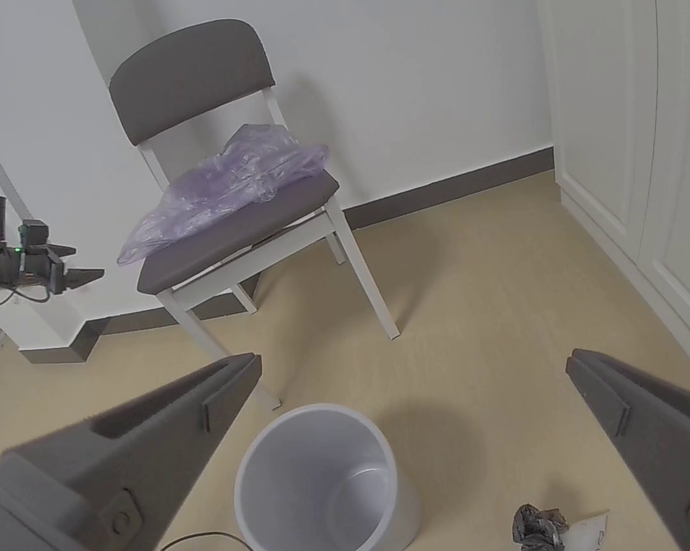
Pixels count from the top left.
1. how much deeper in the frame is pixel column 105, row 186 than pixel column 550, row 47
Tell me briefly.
Roughly 29.0 centimetres.
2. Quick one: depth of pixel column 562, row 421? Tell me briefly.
52.2 centimetres.
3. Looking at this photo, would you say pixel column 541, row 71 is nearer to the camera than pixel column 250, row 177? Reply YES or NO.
NO
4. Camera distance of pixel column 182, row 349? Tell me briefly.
Pixel column 182, row 349 sits about 109.1 centimetres away.
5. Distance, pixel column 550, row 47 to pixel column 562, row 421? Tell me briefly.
The distance is about 81.3 centimetres.
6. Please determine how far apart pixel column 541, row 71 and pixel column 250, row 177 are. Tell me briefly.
Looks like 92.3 centimetres.
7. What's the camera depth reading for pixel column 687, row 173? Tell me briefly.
Around 31.6 centimetres.
